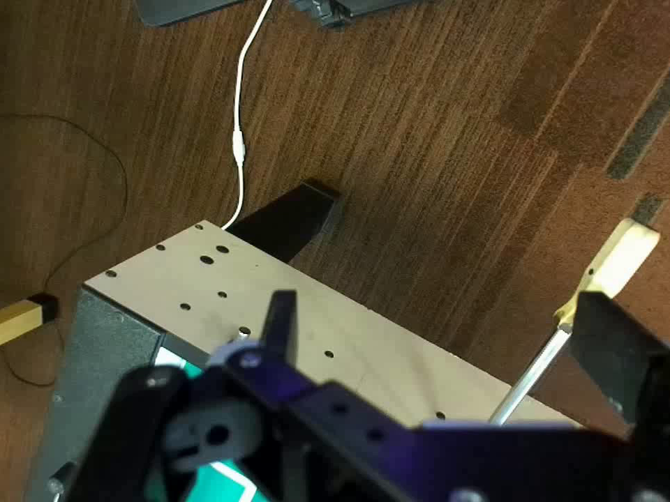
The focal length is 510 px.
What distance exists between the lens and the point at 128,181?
1.491m

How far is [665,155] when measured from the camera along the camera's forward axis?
1.125m

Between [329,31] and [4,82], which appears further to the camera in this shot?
[4,82]

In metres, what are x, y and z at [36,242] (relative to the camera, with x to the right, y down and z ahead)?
(-0.954, -0.028, 1.645)

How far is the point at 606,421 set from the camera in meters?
1.358

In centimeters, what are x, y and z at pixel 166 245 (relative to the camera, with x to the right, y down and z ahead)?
(-23.9, -0.8, 72.7)

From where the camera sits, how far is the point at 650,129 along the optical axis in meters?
1.116

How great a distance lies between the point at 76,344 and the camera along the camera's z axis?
614 millimetres

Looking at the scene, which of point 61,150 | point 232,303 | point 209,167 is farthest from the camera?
point 61,150

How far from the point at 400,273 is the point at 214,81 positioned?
70.0 cm

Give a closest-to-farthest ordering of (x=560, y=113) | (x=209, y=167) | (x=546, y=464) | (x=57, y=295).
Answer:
1. (x=546, y=464)
2. (x=560, y=113)
3. (x=209, y=167)
4. (x=57, y=295)

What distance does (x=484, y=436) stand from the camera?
9.4cm

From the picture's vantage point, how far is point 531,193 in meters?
1.219

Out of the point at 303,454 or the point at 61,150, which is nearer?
the point at 303,454

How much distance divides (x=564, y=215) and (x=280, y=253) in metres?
0.692

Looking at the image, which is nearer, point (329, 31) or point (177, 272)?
point (177, 272)

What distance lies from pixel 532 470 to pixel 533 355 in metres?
1.371

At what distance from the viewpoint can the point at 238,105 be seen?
133.6 centimetres

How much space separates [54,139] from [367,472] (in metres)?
1.695

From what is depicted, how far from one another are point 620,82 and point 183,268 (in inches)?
39.11

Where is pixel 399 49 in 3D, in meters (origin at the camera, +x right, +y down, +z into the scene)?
(0.150, -0.472, 1.196)

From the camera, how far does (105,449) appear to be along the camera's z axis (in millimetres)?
88

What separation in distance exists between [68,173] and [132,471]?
65.41 inches
